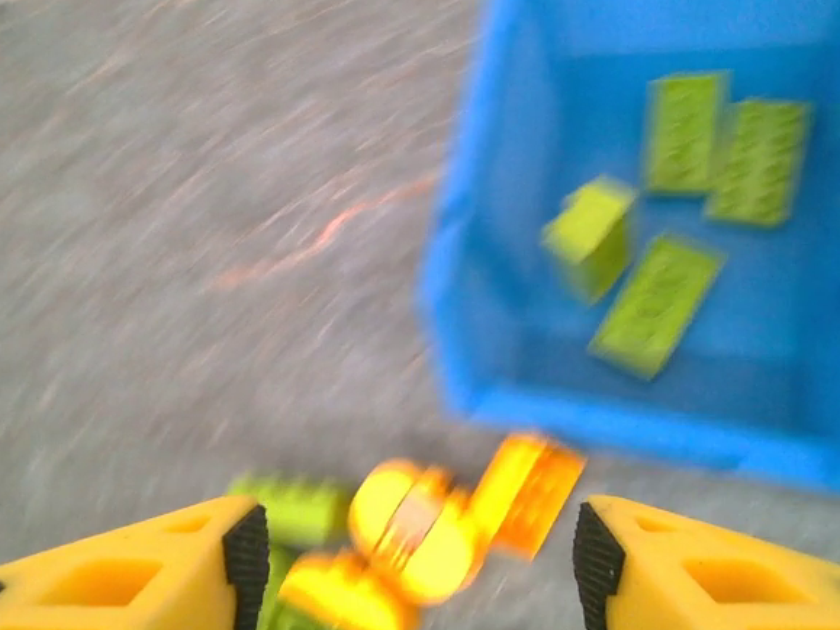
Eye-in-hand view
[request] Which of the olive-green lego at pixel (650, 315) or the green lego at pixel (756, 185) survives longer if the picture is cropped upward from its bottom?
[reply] the green lego
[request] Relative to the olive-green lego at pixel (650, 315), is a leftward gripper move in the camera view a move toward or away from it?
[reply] away from
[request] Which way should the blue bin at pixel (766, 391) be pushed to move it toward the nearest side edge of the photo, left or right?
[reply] right
